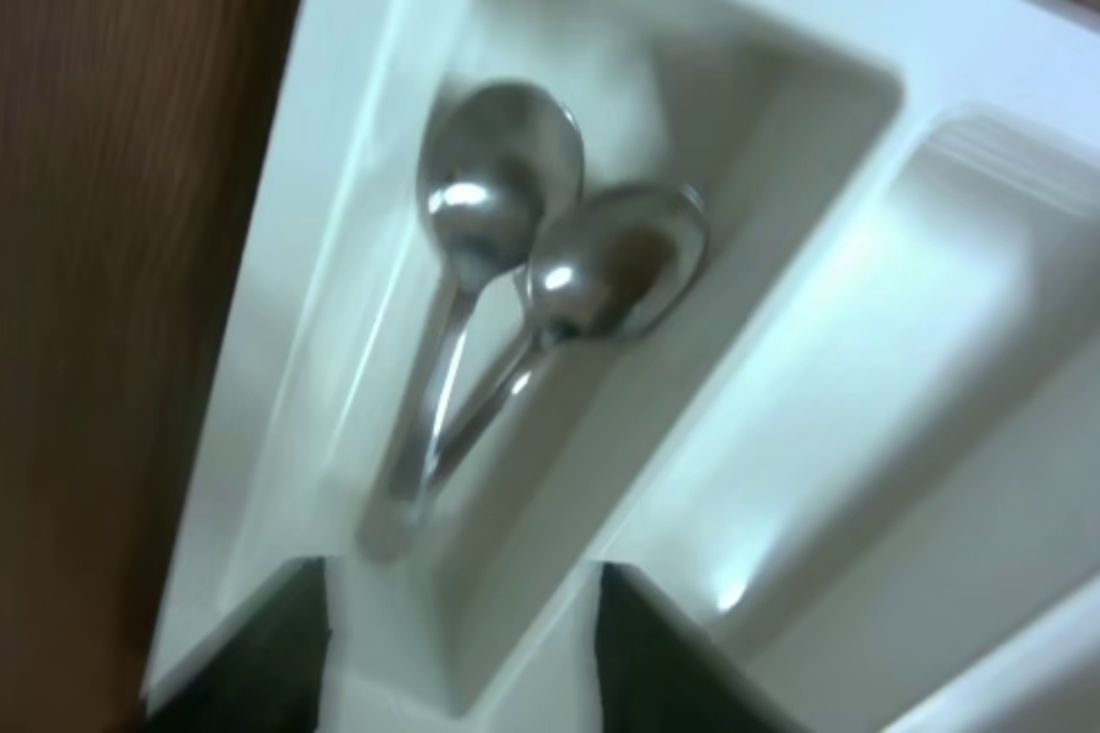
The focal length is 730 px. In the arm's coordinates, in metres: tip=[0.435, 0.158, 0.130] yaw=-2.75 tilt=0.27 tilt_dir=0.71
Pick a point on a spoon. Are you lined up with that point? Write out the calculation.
Spoon: pixel (618, 255)
Spot straight below the gripper: (570, 247)
Offset right in the picture ≈ 0.013 m
Offset up in the picture ≈ 0.000 m
Picture right, in the arm's axes = (cos(yaw), sin(yaw)) = (cos(-2.75), sin(-2.75)) = (-0.924, -0.382)
Picture up, in the arm's axes = (-sin(yaw), cos(yaw)) = (0.382, -0.924)
Move = offset right · picture right + offset up · picture up = 0.013 · (-0.924, -0.382) + 0.000 · (0.382, -0.924) = (-0.012, -0.005) m
Target = tip + move = (0.435, 0.158) + (-0.012, -0.005) = (0.423, 0.153) m
Length of the move = √((-0.012)² + (-0.005)²) = 0.013 m
Lined up (within 0.02 m)? 0.013 < 0.02, so yes
